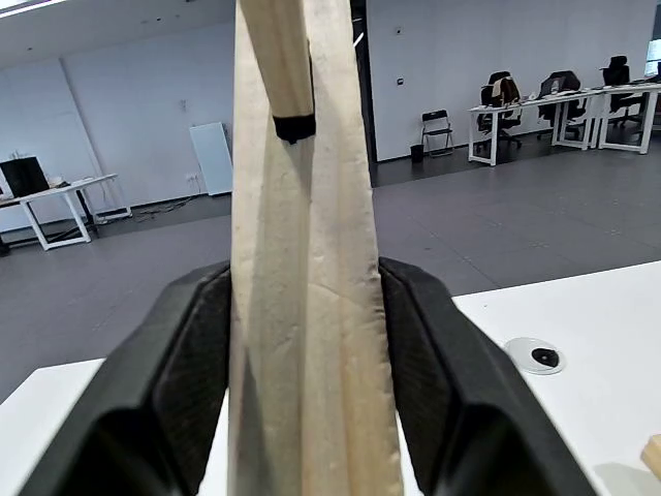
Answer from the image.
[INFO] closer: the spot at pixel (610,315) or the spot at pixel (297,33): the spot at pixel (297,33)
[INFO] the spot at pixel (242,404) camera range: 8 cm
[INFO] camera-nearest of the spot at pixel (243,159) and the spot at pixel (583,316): the spot at pixel (243,159)
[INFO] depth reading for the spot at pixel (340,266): 8 cm
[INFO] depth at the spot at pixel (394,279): 8 cm
